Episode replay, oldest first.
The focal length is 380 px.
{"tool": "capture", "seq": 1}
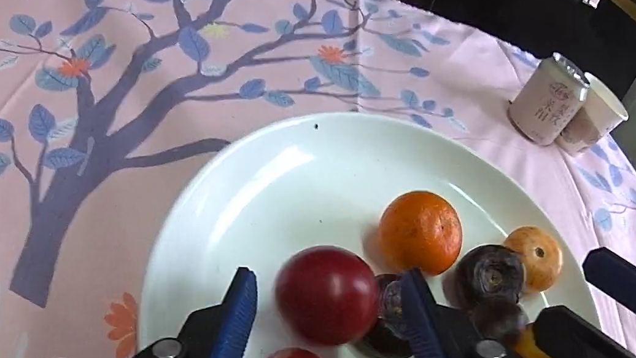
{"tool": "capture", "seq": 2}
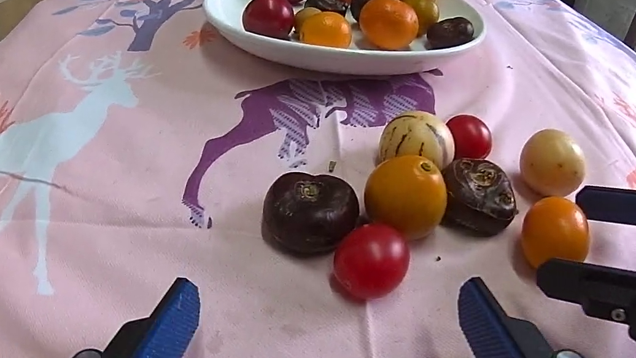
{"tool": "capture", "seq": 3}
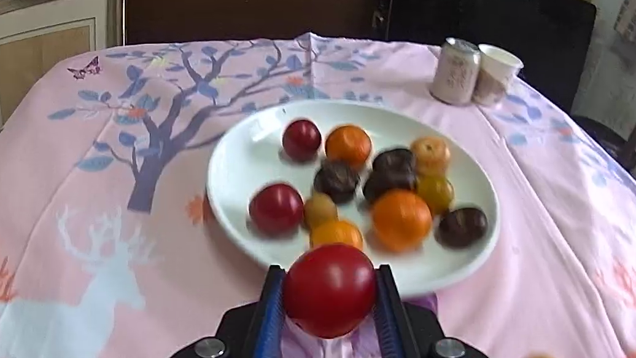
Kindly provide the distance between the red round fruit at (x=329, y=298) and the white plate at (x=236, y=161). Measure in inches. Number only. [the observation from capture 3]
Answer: 9.6
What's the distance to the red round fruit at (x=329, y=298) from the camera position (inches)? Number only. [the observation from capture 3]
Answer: 4.1
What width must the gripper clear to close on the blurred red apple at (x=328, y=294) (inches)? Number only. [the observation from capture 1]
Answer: 1.5
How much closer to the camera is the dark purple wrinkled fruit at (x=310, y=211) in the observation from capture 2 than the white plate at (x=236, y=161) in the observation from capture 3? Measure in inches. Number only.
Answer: 6.8
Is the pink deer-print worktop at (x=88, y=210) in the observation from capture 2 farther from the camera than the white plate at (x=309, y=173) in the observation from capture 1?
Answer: No
